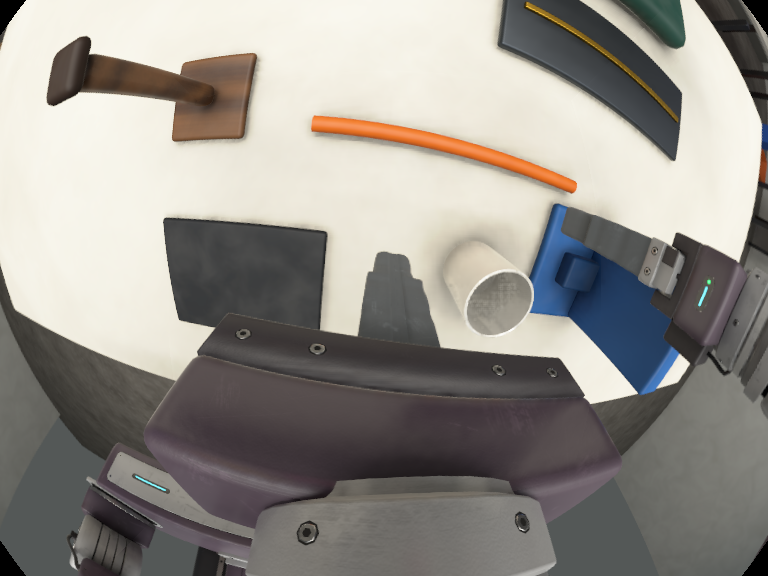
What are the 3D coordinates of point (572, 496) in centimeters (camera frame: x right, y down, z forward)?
(4.6, 5.0, 4.2)

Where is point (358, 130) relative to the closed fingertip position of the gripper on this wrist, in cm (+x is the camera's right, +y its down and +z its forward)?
(-2.6, -12.4, 2.7)

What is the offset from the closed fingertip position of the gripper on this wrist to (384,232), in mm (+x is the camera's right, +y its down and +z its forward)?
(-3, -43, 87)

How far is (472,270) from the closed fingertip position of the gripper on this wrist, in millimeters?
84

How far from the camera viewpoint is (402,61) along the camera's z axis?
0.641 feet

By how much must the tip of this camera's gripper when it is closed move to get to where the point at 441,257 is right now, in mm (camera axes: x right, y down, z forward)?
(57, -20, 103)

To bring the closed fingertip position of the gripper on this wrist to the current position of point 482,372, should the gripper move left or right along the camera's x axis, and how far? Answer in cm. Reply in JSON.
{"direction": "right", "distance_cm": 2.3}

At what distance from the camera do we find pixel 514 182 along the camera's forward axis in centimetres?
25.3

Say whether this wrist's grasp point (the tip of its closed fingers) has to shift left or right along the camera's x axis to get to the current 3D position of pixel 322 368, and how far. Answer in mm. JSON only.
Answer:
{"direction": "left", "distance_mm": 18}

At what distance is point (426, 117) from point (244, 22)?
0.708 feet

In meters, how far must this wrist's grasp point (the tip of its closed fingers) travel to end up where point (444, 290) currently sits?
0.138

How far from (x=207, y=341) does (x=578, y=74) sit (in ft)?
1.231

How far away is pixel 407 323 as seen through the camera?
0.106 meters

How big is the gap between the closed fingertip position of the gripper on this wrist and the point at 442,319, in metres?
0.162

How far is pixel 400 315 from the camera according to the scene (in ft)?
0.367

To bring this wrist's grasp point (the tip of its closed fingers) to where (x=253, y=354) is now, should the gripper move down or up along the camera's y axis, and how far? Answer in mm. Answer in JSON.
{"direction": "down", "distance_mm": 29}

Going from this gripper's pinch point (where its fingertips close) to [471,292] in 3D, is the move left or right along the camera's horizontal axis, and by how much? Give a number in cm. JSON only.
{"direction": "right", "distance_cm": 6.6}

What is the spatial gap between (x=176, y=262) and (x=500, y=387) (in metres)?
0.341

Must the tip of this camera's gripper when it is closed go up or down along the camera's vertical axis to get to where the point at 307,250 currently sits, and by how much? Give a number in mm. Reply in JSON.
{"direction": "up", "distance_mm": 25}

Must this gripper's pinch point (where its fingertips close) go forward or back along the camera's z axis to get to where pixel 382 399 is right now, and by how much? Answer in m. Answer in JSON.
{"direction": "back", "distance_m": 0.129}
